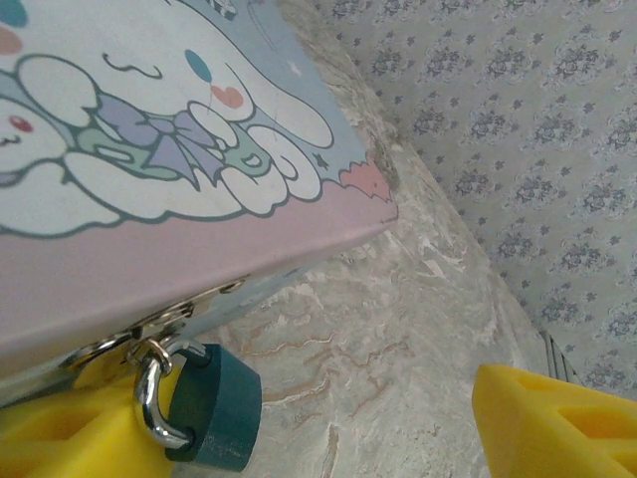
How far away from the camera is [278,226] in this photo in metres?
0.078

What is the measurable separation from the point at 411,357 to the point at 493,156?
41.6 centimetres

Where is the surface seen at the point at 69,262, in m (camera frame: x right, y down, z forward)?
(-0.029, 0.003, 0.046)

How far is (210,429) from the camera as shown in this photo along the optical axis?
7.8 centimetres

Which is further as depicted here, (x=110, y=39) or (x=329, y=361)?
(x=329, y=361)

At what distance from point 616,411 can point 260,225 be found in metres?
0.072

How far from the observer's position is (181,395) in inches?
3.34

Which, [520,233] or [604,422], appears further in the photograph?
[520,233]

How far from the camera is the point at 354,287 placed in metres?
0.244

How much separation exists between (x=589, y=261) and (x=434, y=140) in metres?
0.273

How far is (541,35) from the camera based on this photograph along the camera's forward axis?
51.2 centimetres

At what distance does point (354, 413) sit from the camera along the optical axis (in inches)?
7.09

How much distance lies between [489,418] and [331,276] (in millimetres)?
149

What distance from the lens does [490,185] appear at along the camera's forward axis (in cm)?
57.1

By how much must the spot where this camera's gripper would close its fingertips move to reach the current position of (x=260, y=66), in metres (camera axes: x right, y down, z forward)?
(-0.017, -0.081, 0.012)

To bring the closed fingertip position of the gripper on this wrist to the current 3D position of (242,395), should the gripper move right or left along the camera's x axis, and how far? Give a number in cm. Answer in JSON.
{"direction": "left", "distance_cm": 1.9}

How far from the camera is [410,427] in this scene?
0.678ft

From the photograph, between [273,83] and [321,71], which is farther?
[321,71]

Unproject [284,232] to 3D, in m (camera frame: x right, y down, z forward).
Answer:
(-0.006, -0.001, 0.079)

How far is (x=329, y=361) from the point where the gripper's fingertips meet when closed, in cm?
9.7

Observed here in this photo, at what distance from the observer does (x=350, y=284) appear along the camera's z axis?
9.51 inches

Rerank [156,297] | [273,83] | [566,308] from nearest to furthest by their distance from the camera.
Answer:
[156,297] → [273,83] → [566,308]

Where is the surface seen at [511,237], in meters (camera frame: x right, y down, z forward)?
(0.286, -0.002, 0.570)

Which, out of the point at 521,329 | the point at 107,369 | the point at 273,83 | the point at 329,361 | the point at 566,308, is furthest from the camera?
the point at 566,308

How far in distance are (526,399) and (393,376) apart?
15.7cm

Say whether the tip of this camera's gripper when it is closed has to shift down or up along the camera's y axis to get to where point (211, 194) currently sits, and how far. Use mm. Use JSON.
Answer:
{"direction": "up", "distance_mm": 42}

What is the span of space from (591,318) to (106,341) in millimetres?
647
